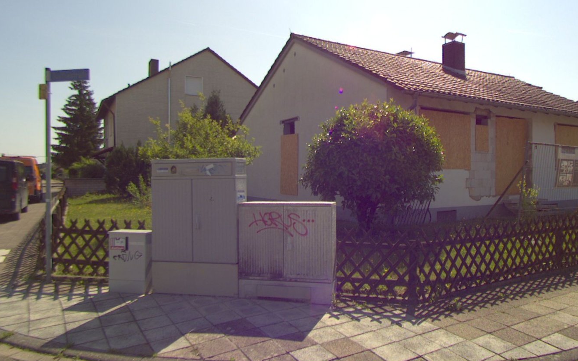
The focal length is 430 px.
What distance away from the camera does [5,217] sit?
1598 centimetres

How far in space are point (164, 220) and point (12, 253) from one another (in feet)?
16.0

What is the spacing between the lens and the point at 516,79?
1910cm

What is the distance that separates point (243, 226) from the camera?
510 cm

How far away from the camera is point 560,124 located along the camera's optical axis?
47.9 ft

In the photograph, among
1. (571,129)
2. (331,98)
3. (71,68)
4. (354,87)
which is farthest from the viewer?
(571,129)

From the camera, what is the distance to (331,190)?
9.24 metres

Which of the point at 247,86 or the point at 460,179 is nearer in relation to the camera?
the point at 460,179

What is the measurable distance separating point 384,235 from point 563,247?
3.24 meters

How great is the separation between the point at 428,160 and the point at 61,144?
58.2 m

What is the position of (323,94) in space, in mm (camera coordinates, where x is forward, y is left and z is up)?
(13364, -1096, 2584)

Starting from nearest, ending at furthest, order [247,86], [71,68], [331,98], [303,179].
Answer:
[71,68] → [303,179] → [331,98] → [247,86]

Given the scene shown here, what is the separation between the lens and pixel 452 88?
37.0 feet

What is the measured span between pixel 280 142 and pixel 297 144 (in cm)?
138

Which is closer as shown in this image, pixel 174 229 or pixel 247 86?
pixel 174 229

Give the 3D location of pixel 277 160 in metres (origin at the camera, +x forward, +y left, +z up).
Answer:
(16.23, 0.42, 0.74)

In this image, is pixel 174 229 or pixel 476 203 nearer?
pixel 174 229

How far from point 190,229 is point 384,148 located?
394 cm

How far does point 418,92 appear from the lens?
399 inches

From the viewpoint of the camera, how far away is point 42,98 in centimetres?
602

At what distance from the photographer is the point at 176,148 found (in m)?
9.34

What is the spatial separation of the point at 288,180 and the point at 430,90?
642 cm

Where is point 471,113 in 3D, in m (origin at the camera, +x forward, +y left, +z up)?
(12.35, -5.39, 1.90)
